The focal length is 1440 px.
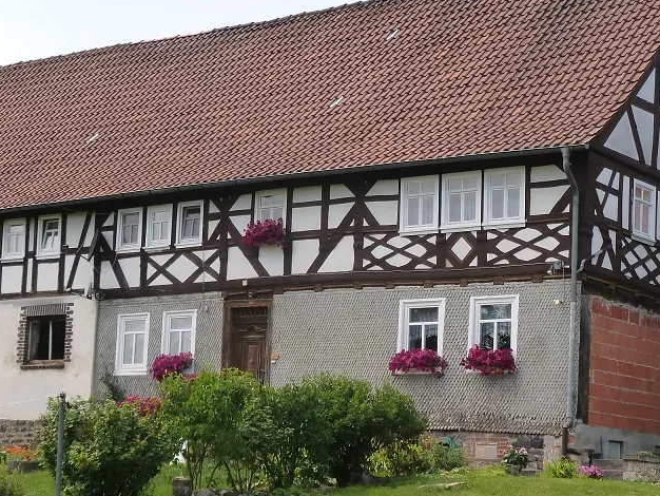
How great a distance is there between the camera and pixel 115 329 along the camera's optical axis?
103 ft

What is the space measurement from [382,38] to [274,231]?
6.22 metres

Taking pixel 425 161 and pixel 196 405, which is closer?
pixel 196 405

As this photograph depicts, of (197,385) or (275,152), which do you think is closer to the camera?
(197,385)

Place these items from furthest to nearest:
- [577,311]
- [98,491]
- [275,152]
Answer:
[275,152], [577,311], [98,491]

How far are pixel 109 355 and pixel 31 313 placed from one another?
2.53 m

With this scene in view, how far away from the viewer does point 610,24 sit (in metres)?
28.5

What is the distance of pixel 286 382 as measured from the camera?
28315 mm

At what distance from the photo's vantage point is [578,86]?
27069mm

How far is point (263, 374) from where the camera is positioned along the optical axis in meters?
29.2

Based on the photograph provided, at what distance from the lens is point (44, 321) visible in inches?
1294

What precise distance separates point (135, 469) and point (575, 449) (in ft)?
29.2

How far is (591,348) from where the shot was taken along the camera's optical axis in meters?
25.5

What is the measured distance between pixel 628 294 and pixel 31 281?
14.0m

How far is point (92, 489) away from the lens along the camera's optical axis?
1935 cm

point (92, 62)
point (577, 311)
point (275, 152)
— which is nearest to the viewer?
point (577, 311)

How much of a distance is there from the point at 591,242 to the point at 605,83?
316 centimetres

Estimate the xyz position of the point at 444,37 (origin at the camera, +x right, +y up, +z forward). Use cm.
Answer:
(247, 455, 3123)

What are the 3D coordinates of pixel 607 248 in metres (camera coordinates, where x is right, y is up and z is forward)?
(5.03, -0.01, 26.16)

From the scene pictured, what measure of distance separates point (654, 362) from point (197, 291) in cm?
947

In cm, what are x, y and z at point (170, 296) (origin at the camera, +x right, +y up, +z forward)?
(-342, -103, 3075)

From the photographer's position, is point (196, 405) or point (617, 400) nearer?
point (196, 405)

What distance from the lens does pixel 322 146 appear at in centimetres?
2900
